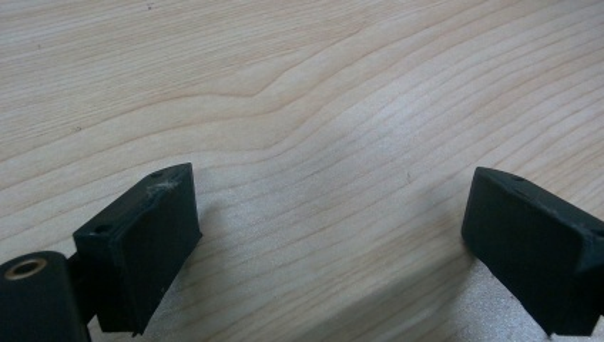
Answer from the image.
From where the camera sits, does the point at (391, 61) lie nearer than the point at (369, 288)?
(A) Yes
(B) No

B

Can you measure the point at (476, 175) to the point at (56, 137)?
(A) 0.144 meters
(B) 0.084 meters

A

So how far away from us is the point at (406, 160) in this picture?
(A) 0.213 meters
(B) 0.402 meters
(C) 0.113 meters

C

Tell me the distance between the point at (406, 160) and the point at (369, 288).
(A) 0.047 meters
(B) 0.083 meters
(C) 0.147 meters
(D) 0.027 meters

A

